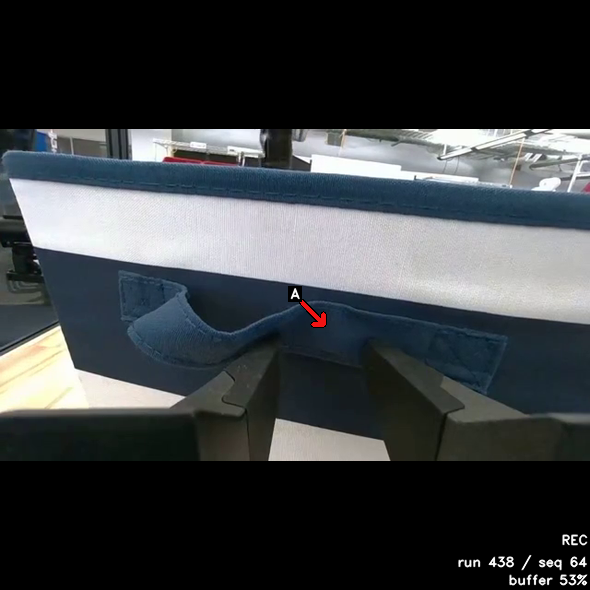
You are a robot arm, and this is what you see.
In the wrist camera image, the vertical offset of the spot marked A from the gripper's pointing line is 10 millimeters up.
